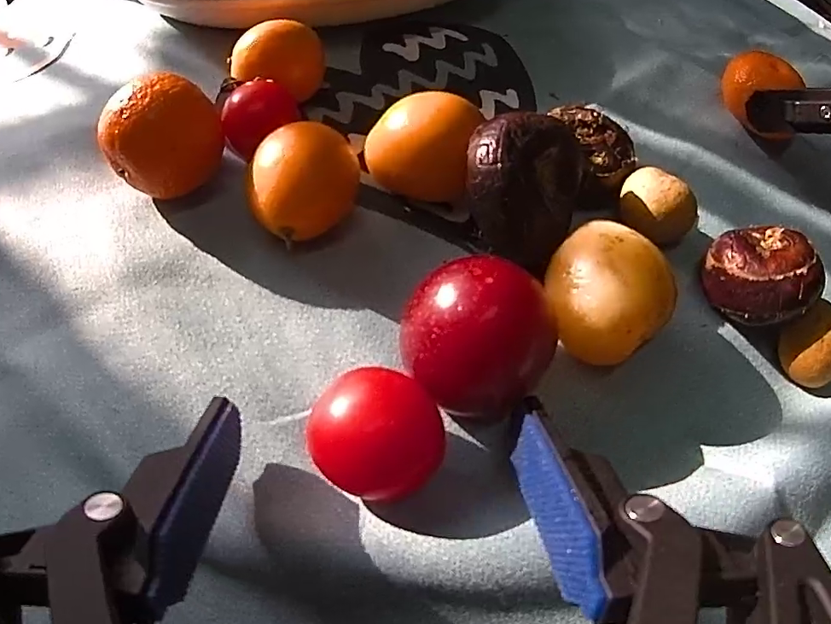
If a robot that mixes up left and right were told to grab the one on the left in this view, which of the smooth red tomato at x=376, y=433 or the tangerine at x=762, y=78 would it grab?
The tangerine
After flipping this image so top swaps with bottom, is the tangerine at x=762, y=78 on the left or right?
Right
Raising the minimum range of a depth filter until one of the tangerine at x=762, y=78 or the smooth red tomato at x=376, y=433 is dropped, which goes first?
The smooth red tomato
